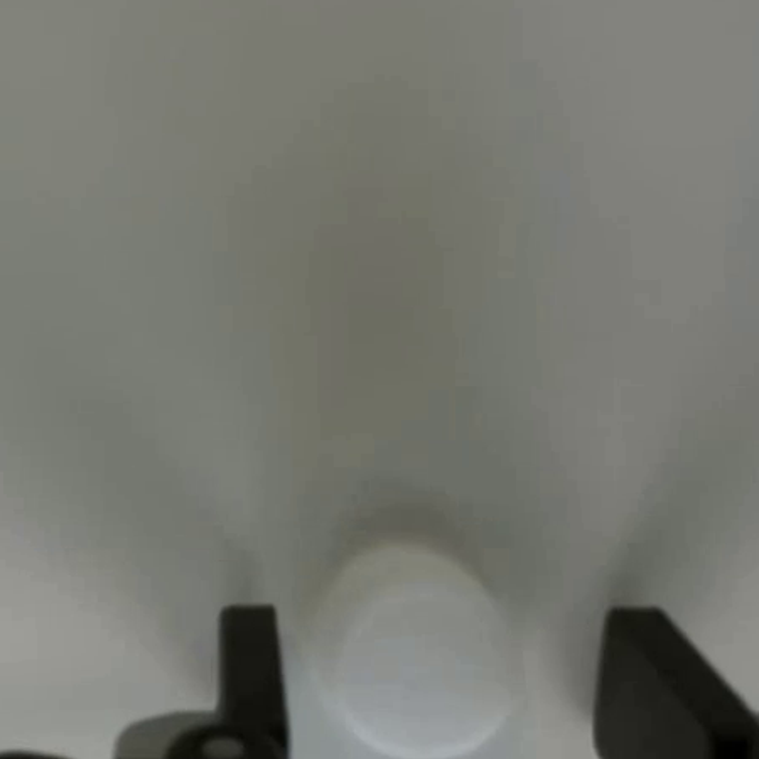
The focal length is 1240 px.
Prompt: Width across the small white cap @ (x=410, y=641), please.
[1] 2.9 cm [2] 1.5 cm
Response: [1] 2.9 cm

